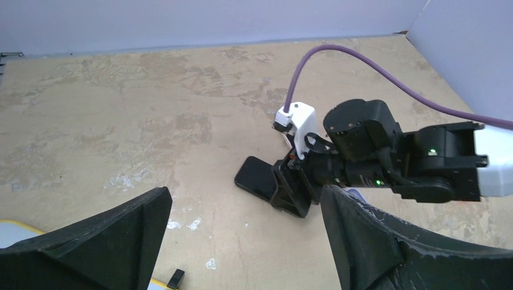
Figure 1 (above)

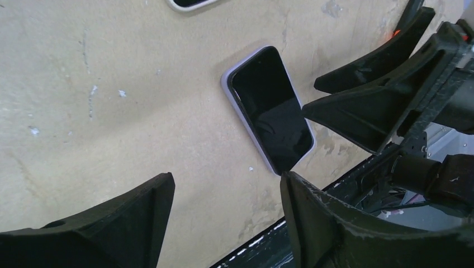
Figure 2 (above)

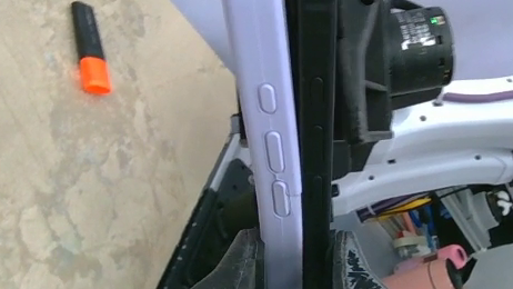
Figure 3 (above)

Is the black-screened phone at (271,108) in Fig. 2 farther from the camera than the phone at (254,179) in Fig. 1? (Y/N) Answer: N
